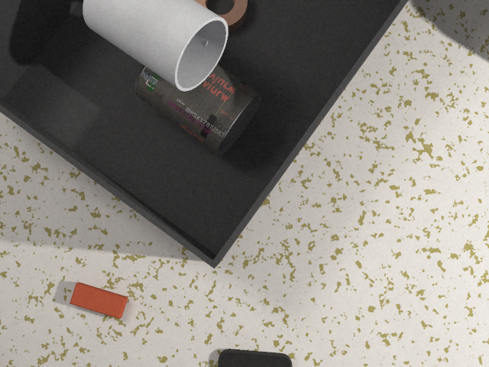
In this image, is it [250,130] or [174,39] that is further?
[250,130]

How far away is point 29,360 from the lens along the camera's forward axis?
567 millimetres

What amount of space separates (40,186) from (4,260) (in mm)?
86

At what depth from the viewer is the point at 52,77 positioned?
59.5 centimetres

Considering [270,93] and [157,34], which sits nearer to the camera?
[157,34]

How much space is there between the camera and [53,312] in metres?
0.572

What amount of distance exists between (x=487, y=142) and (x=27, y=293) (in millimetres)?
520

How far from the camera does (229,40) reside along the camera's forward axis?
1.973 ft

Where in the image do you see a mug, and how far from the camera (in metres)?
(163, 36), 0.449 metres

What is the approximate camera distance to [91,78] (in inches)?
23.45

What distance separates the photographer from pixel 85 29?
60.2 centimetres

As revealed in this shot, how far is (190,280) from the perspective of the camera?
0.577 metres

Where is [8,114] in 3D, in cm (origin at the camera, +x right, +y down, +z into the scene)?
(-20.5, -6.0, 47.2)

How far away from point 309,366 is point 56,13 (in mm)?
458

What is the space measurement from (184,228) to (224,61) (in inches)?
7.41

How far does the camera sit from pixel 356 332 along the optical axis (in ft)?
1.877

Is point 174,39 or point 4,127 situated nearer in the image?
point 174,39

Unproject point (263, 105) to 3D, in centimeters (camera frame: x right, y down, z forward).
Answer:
(2.1, -8.5, 59.4)
